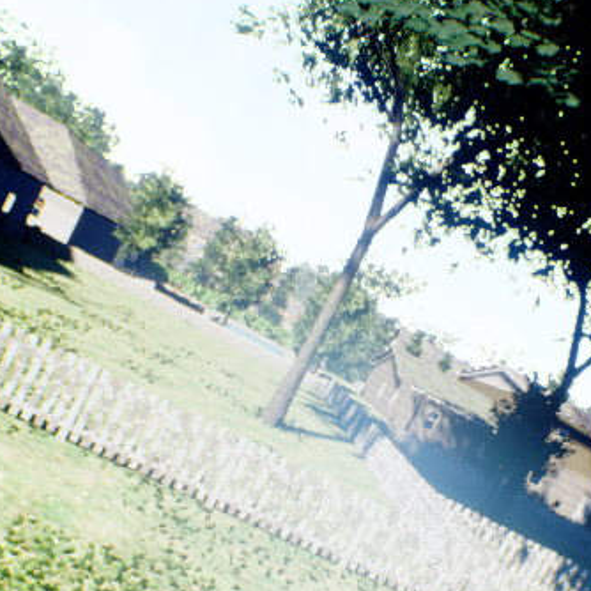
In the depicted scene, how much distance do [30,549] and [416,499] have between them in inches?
411

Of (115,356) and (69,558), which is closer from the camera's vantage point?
(69,558)

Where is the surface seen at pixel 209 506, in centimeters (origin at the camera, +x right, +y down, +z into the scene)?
(-139, 351, 903)

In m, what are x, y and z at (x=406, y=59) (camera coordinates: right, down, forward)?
(3.62, -7.19, 19.24)

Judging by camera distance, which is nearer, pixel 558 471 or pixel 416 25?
pixel 416 25

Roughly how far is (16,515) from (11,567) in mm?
1019

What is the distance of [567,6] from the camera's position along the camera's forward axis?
42.2 ft

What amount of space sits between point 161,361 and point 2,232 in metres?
18.6

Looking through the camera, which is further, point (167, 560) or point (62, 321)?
point (62, 321)

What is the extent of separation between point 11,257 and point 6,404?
18.9 m

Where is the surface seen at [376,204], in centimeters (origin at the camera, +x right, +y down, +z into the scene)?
(275, -282, 1933)

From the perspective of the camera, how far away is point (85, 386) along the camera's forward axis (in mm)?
9037

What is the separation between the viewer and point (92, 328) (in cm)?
1931

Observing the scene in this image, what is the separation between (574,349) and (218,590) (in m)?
21.4

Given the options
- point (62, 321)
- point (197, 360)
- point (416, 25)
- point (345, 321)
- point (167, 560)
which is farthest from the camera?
point (345, 321)

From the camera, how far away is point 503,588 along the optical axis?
850 centimetres

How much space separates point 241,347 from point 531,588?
26.3 metres

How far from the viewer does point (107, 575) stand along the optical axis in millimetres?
5814

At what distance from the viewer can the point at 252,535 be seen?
28.1ft

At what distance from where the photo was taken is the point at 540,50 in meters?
12.7

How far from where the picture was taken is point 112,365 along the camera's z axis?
617 inches

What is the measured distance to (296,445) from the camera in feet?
56.5

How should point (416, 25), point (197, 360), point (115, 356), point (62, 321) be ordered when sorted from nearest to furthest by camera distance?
point (416, 25), point (115, 356), point (62, 321), point (197, 360)
